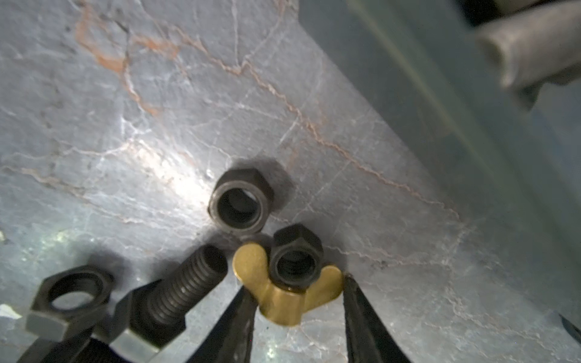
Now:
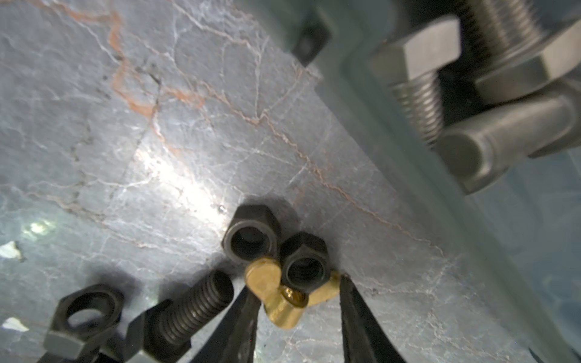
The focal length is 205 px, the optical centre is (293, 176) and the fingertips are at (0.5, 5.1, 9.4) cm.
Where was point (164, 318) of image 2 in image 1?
[151, 295]
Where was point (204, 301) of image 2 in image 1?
[193, 275]
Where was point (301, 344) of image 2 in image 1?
[306, 325]
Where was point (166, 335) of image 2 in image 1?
[155, 313]
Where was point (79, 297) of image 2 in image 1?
[63, 277]
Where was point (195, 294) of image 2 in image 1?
[184, 269]
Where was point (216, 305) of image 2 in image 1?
[207, 279]
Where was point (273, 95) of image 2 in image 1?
[255, 38]
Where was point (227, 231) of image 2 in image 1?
[213, 195]
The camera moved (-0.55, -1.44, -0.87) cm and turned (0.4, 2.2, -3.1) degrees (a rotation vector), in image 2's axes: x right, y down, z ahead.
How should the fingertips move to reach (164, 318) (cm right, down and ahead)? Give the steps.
In image 1: (151, 295)
Lens distortion: small
Without the rotation = (151, 295) rotated by (-0.4, -2.2, 3.1) degrees = (132, 292)
Parallax in x = 132 - 164 = -32 px
Pixels from centre = 132 - 293 = -161 px
Depth = (focal length · move right - pixels from centre · move ahead) / parallax = (205 · (-0.55) - (-161) · (-0.87)) / (-32) = (-112.75 - 140.07) / (-32) = -252.82 / (-32) = 7.9 cm
Right of the camera ≈ -5.0 cm
Down from the camera ≈ 5.1 cm
From the fingertips = (right, down, depth) - fingertips = (-5.0, 5.1, 7.9) - (0.5, 5.1, 9.4) = (-5.5, 0.0, -1.5) cm
Would the fingertips close on that exact spot? no
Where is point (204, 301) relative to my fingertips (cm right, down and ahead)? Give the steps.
In image 1: (193, 275)
Lens distortion: small, but non-square pixels can throw off triangulation
Estimated depth ≈ 8.3 cm
Right of the camera ≈ -3.6 cm
Down from the camera ≈ 4.7 cm
From the fingertips = (right, down, depth) - fingertips = (-3.6, 4.7, 8.3) - (0.5, 5.1, 9.4) = (-4.1, -0.4, -1.1) cm
Would the fingertips close on that exact spot? maybe
